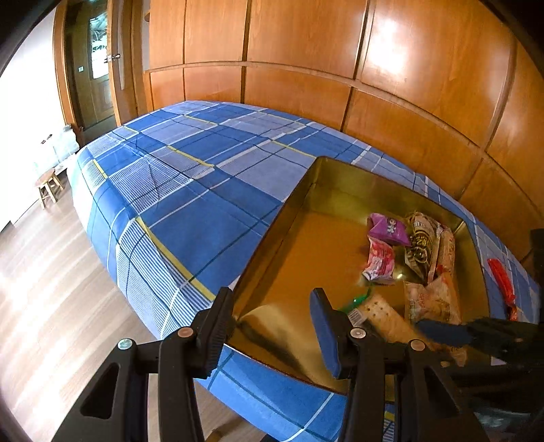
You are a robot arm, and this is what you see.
distance from camera to pixel [222, 206] (mm):
271
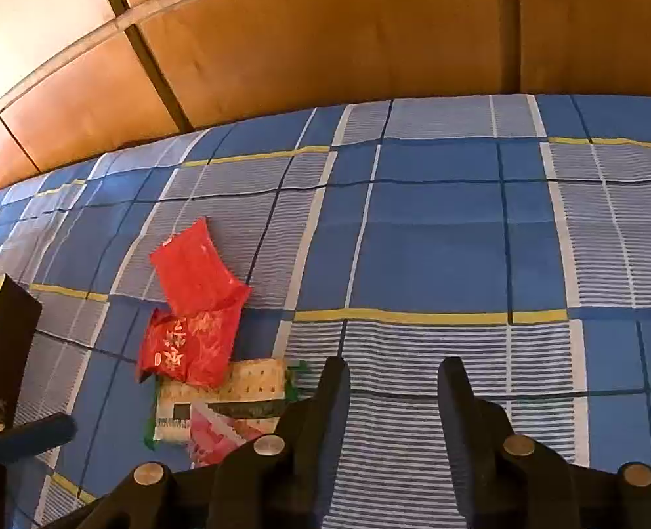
distance from camera to pixel [233, 323] (mm):
230
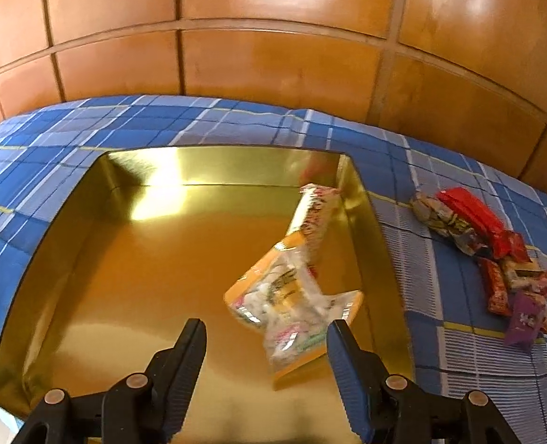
distance from camera to pixel [425, 298] (mm):
236
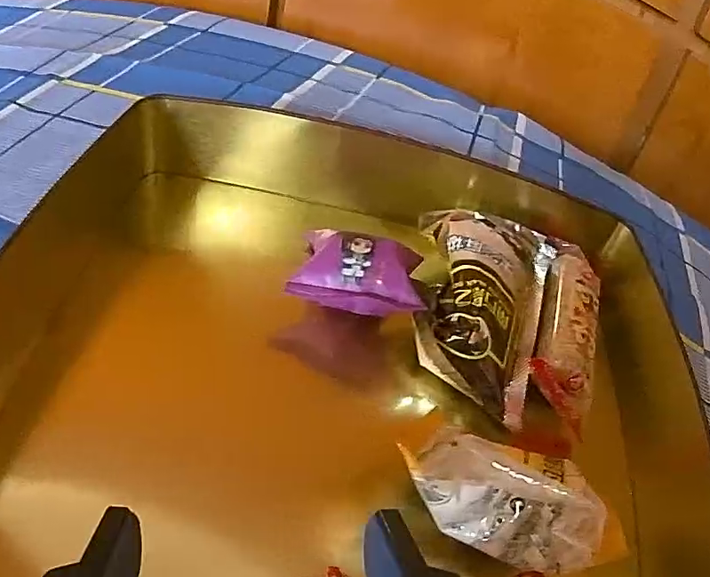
distance from camera to pixel [286, 139] (mm):
278
